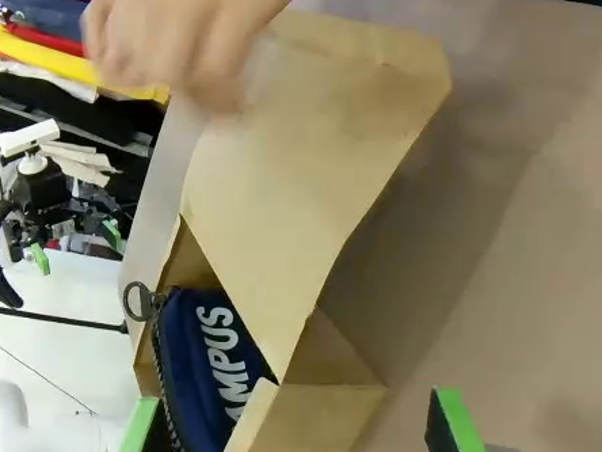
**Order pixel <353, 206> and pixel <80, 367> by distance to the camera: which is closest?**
Pixel <353, 206>.

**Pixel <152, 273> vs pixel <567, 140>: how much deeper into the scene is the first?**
About 51.8 cm.

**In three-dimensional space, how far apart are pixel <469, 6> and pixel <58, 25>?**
About 163.3 cm.

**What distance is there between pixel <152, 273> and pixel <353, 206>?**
About 58.1 cm.

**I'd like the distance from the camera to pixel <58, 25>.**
About 149.8 cm.

